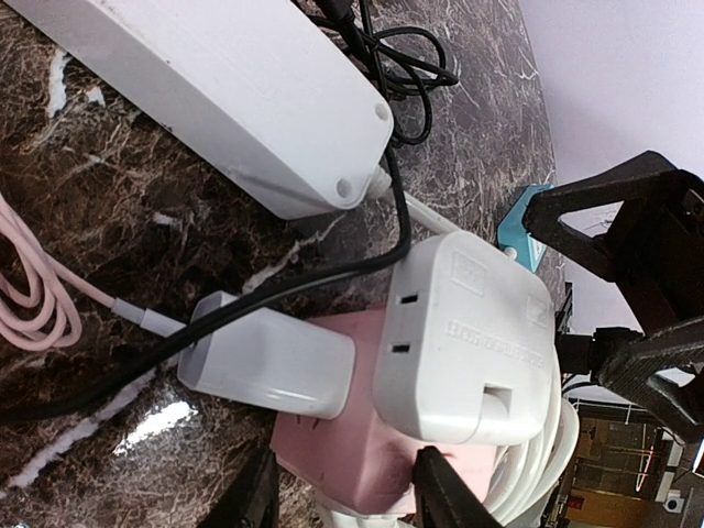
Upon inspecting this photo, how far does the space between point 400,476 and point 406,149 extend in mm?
184

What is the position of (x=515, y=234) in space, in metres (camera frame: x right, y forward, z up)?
(0.159, 0.322, 0.029)

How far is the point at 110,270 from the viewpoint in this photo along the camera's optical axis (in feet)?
0.337

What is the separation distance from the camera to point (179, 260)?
0.121 m

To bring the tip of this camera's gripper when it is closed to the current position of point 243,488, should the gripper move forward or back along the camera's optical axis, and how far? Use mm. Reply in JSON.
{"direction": "back", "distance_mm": 21}

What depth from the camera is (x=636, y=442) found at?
3338 mm

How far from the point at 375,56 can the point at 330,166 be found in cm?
9.9

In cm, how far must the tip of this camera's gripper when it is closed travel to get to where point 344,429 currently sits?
1.1

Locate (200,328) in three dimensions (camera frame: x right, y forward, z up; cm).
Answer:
(-3.4, 8.6, -1.5)

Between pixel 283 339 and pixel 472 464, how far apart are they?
0.244ft

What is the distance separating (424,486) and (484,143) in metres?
0.309

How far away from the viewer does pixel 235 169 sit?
111 mm

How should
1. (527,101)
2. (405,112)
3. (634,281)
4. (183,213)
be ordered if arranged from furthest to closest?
(527,101) → (405,112) → (634,281) → (183,213)

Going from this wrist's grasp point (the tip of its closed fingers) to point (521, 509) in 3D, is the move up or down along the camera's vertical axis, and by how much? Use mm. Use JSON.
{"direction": "down", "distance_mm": 51}

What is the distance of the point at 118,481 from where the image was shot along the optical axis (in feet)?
0.323

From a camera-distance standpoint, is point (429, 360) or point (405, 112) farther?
point (405, 112)

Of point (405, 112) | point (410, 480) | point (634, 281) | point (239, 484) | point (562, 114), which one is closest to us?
point (239, 484)

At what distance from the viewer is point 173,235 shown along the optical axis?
4.67 inches

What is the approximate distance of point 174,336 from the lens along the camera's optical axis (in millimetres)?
88

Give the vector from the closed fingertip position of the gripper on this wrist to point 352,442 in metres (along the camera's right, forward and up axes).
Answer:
(0.000, 0.001, 0.007)

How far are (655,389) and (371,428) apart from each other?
87 millimetres

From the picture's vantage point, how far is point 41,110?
8.2 cm

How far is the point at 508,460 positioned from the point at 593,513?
532.5 cm

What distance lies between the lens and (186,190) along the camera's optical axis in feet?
0.399

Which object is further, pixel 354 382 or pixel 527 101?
pixel 527 101

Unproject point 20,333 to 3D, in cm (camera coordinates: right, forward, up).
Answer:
(-9.2, 7.9, -1.9)

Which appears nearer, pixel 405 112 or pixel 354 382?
pixel 354 382
